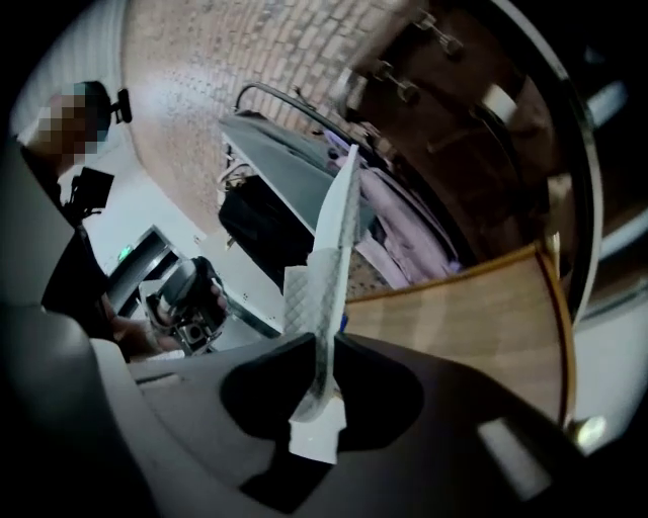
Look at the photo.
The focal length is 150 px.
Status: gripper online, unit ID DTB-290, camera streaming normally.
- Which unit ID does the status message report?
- The unit ID is DTB-290.
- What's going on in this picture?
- A fisheye view past a gripper's pale, textured fingers shows clothes on a rack by a brick wall, a light wood surface, and a person with a blurred-out face on the left.
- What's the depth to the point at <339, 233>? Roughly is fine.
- 115 millimetres
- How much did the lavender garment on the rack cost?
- Can't tell from the photo.
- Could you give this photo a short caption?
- A gripper's wide-angle view of clothes on a rack by a brick wall.
